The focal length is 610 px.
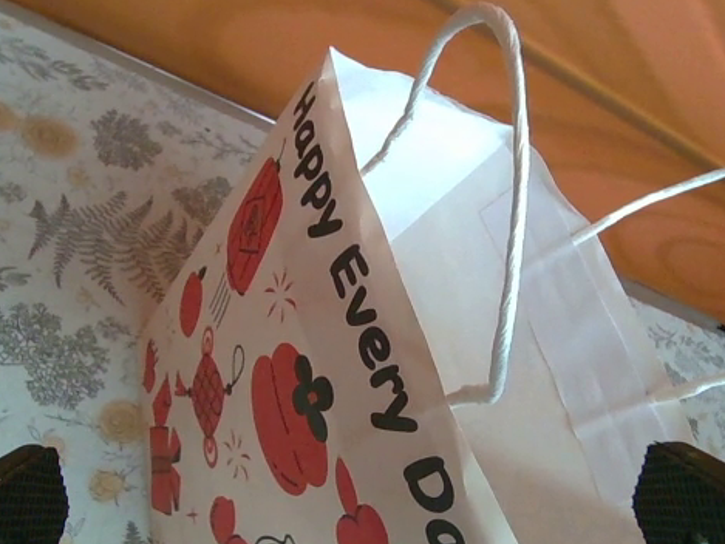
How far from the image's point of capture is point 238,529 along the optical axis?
10.15 inches

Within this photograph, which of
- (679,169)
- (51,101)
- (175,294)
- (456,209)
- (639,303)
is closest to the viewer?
(456,209)

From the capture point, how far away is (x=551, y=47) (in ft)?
1.916

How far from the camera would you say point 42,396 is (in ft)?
1.166

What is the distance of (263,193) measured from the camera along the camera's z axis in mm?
254

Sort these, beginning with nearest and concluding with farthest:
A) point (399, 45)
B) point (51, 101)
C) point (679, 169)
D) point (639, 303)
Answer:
point (51, 101), point (399, 45), point (679, 169), point (639, 303)

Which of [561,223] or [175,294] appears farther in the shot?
[175,294]

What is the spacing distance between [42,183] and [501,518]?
40.1 centimetres

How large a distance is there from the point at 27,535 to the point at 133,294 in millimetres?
360

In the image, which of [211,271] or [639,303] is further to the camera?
[639,303]

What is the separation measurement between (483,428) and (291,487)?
0.117 metres

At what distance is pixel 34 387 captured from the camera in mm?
356

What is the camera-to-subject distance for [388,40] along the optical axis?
0.572 m

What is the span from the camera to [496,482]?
0.940 ft

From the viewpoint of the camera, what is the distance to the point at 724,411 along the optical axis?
0.801 m

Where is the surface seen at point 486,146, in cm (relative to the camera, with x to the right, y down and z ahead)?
(5.9, -6.1, 29.3)

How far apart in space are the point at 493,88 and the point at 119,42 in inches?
14.62

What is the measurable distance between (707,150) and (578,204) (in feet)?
0.490

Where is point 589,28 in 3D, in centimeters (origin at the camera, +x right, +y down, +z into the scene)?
(21.4, -22.9, 57.0)

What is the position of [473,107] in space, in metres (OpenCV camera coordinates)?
(0.117, -0.174, 0.638)

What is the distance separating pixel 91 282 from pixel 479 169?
0.274 metres

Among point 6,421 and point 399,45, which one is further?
point 399,45

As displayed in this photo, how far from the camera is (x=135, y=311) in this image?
41.8 cm
